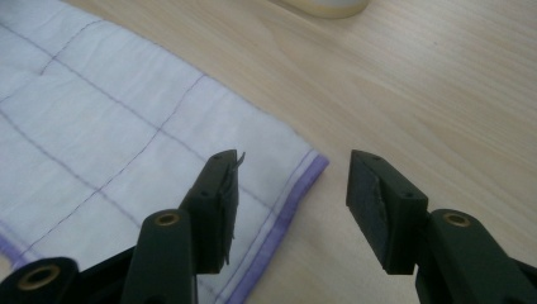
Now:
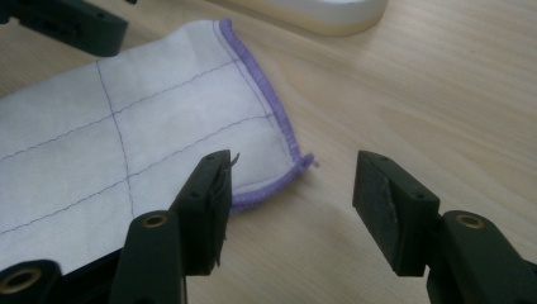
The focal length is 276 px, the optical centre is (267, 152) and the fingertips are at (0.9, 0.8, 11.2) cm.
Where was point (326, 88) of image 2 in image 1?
[312, 57]
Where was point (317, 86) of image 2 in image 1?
[304, 55]
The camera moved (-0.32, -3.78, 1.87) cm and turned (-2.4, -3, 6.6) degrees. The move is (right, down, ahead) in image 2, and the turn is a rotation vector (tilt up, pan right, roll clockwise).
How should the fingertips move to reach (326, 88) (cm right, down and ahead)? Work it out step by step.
Same point in image 1: (312, 57)
Lens distortion: small
Corrected for the turn = (312, 57) rotated by (2.4, 3, -6.6) degrees = (316, 37)
Disparity in y = 37 - 88 = -51 px
Pixels from centre = 37 - 152 = -115 px
Depth = (focal length * move down - pixels from centre * move ahead) / disparity = (276 * (-3.78) - (-115) * 1.87) / (-51) = (-1043.28 - (-215.05)) / (-51) = -828.23 / (-51) = 16.2 cm
Right of the camera = (x - centre x) * depth / focal length = (326 - 267) * 16.2 / 276 = 3.5 cm
Down from the camera = (y - centre y) * depth / focal length = (88 - 152) * 16.2 / 276 = -3.8 cm
Offset = (right, down, depth) - fingertips = (3.5, -3.8, 16.2) - (0.9, 0.8, 11.2) = (2.6, -4.6, 5.0) cm
Between the fingers? no
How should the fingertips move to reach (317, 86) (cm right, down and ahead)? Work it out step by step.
Same point in image 1: (304, 55)
Lens distortion: small
Corrected for the turn = (304, 55) rotated by (2.4, 3, -6.6) degrees = (307, 36)
Disparity in y = 36 - 86 = -50 px
Pixels from centre = 36 - 152 = -116 px
Depth = (focal length * move down - pixels from centre * move ahead) / disparity = (276 * (-3.78) - (-116) * 1.87) / (-50) = (-1043.28 - (-216.92)) / (-50) = -826.36 / (-50) = 16.5 cm
Right of the camera = (x - centre x) * depth / focal length = (317 - 267) * 16.5 / 276 = 3.0 cm
Down from the camera = (y - centre y) * depth / focal length = (86 - 152) * 16.5 / 276 = -3.9 cm
Offset = (right, down, depth) - fingertips = (3.0, -3.9, 16.5) - (0.9, 0.8, 11.2) = (2.1, -4.7, 5.3) cm
Between the fingers? no
